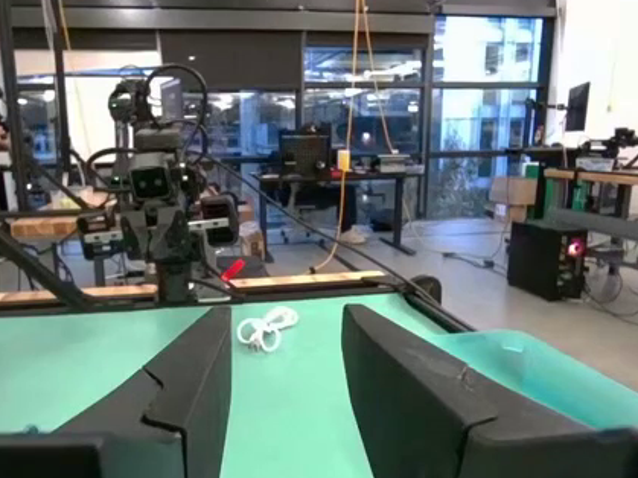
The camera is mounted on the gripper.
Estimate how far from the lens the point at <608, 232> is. Its depth is about 337.7 cm.
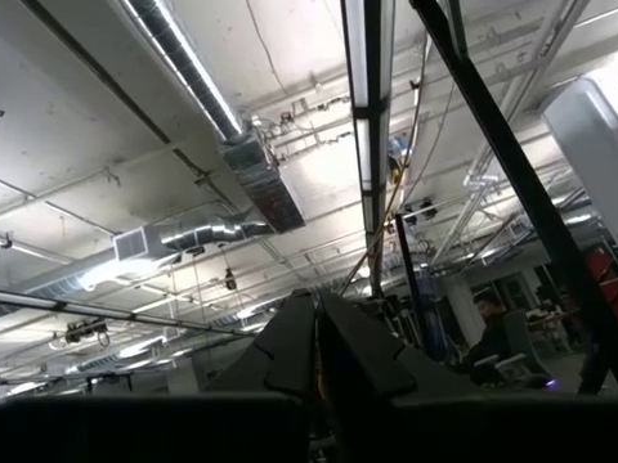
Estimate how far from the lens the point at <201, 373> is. Its depth is about 481.3 cm.
